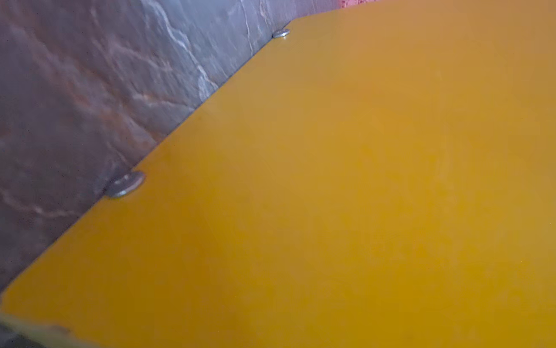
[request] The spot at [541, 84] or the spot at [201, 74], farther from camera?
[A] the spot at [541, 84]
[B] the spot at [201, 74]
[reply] B
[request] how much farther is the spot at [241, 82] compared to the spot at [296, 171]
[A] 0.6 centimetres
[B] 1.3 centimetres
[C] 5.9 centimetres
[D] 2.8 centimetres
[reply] C
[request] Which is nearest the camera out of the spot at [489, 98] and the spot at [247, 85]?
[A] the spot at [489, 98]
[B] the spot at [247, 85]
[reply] A
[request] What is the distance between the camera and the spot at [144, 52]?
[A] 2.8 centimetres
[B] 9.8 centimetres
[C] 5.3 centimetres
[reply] B
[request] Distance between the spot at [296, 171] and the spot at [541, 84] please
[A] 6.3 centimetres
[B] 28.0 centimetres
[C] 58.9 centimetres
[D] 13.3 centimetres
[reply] A
